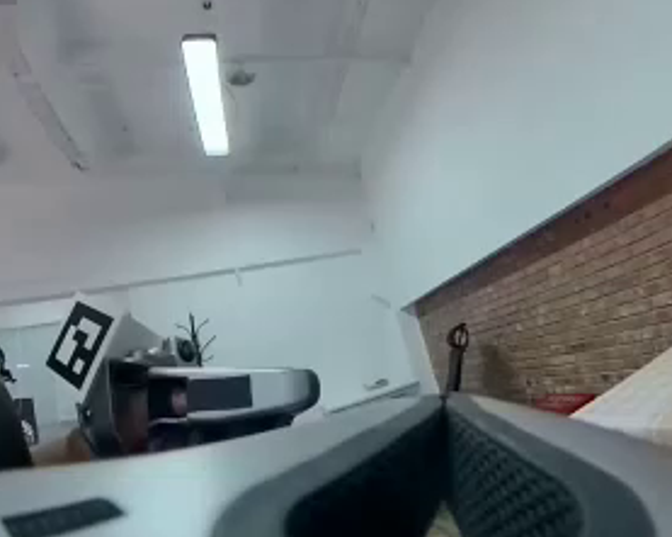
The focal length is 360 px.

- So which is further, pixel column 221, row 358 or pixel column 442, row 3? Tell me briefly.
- Pixel column 221, row 358, I'd say.
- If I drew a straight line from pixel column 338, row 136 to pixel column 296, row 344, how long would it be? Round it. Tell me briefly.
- roughly 7 feet
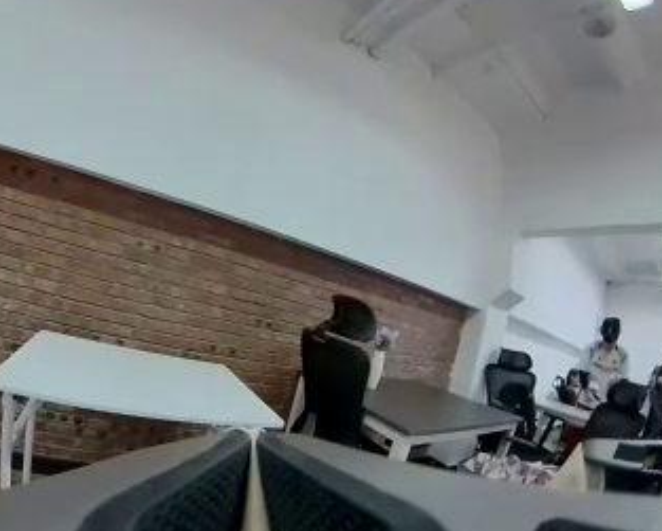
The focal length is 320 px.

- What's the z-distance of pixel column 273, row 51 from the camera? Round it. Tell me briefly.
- Its depth is about 5 feet.
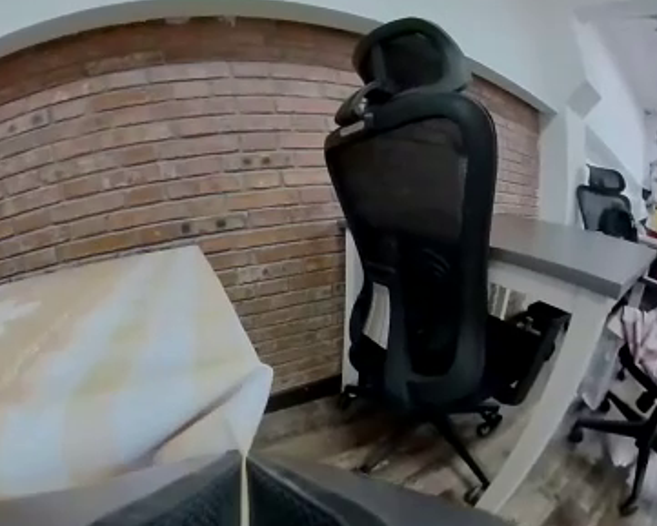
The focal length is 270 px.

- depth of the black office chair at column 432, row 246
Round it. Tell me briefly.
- Depth: 2 feet.
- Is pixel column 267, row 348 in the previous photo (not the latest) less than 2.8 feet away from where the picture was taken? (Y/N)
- N
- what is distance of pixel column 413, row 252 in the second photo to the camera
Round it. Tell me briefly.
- About 7 feet.
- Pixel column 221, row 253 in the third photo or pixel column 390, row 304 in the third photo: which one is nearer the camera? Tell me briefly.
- Pixel column 390, row 304 in the third photo, it seems.
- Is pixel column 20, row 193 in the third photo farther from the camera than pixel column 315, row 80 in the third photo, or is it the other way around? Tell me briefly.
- Pixel column 315, row 80 in the third photo is farther.
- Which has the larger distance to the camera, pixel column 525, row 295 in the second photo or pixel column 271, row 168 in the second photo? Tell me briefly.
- Pixel column 525, row 295 in the second photo is the more distant one.
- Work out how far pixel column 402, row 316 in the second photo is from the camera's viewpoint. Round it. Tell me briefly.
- I'd say 8 feet.
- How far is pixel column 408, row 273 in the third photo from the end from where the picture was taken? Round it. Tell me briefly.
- Roughly 11 feet.
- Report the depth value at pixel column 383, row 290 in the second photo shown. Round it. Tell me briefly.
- It's roughly 7 feet from the lens.
